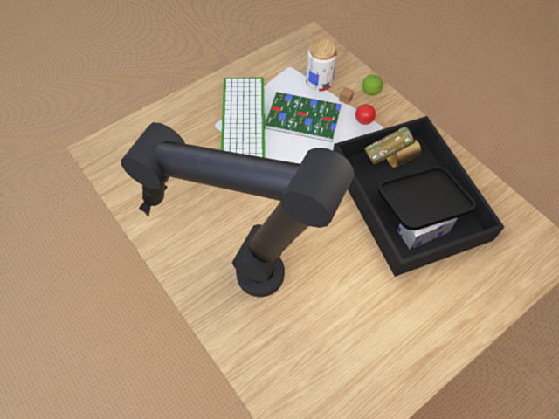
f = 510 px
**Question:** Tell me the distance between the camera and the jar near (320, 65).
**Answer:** Roughly 1.55 m.

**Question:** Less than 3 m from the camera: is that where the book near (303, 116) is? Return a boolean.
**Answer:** true

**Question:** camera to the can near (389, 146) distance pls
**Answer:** 1.39 m, roughly.

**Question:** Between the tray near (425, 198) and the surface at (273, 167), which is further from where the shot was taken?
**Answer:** I think the tray near (425, 198).

